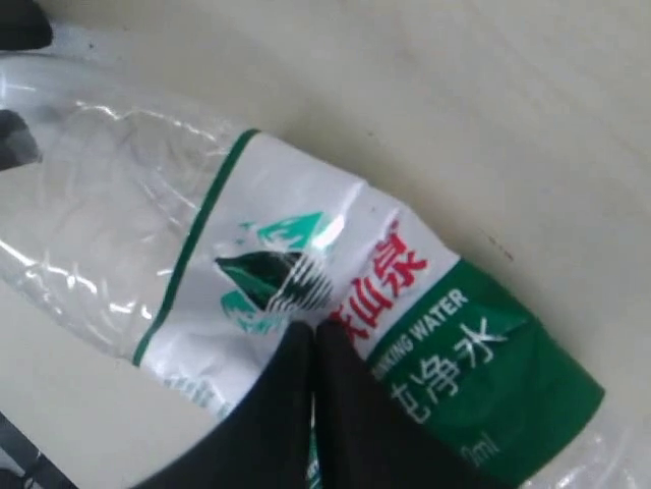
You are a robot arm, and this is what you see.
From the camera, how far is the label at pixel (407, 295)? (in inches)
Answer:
I'd estimate 4.1 inches.
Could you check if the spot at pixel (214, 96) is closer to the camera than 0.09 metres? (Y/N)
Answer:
N
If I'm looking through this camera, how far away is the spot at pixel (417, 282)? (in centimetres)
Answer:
Its depth is about 10.4 centimetres.
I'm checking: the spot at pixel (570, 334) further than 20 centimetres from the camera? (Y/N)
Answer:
N
